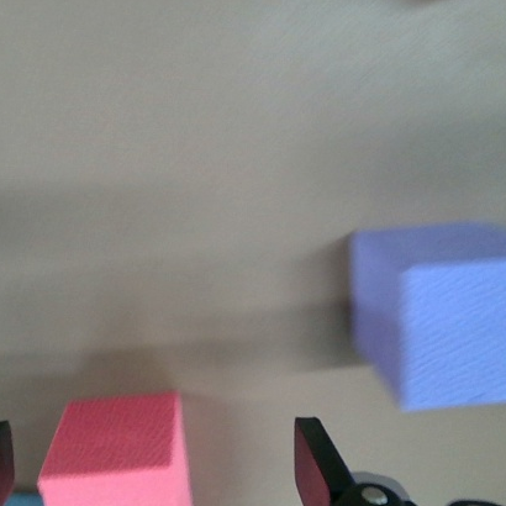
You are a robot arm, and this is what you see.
The pink block seen at column 115, row 489 on the left side of the tool? yes
Determine if the end effector, advanced 5.7 centimetres along its pointing direction, would still be short of the pink block seen at column 115, row 489. no
